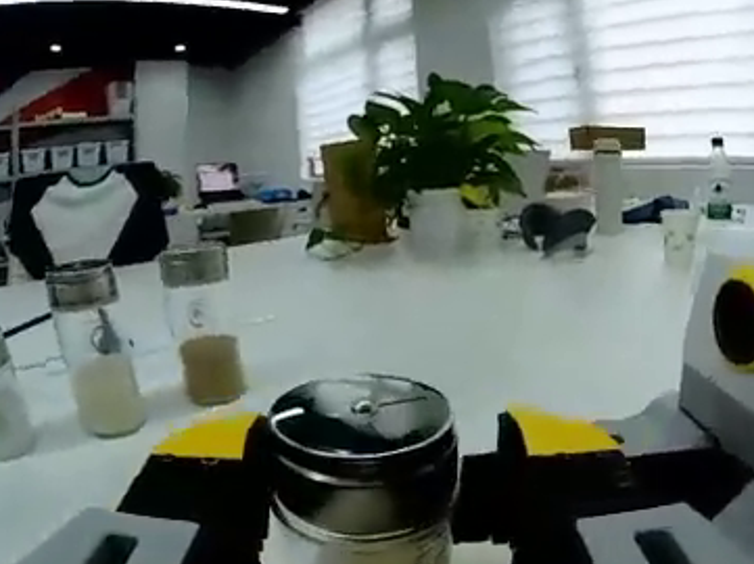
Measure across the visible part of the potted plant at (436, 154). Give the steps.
Physical size ≈ 33.5 cm
Opposite edges: (380, 203), (505, 94)
Size in pixels = √((505 - 380)² + (203 - 94)²) = 166 px
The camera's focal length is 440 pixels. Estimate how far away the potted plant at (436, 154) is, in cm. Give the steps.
Depth = focal length · physical size / size in pixels = 440 · 33.5 / 166 = 88.8 cm
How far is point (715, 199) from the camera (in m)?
0.789
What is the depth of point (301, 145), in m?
4.294
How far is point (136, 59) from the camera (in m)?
4.373
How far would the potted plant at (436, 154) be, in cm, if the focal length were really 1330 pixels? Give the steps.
Depth = focal length · physical size / size in pixels = 1330 · 33.5 / 166 = 268.4 cm
